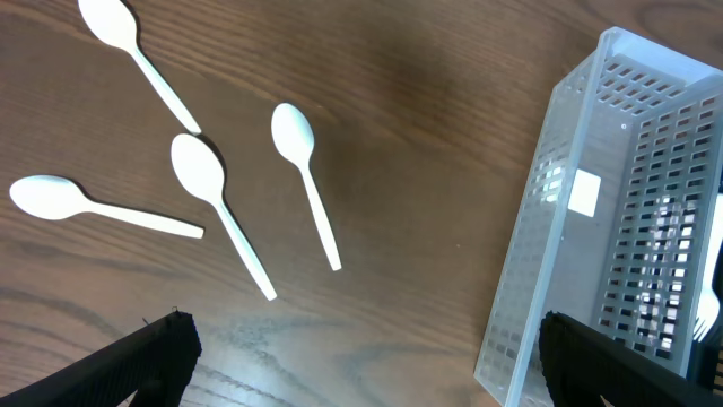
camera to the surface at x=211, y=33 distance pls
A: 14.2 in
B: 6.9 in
A: 14.2 in

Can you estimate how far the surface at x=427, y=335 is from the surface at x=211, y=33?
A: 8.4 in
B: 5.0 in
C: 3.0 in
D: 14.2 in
D: 14.2 in

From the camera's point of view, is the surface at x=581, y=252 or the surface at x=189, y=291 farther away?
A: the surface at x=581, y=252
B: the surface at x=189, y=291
A: the surface at x=581, y=252

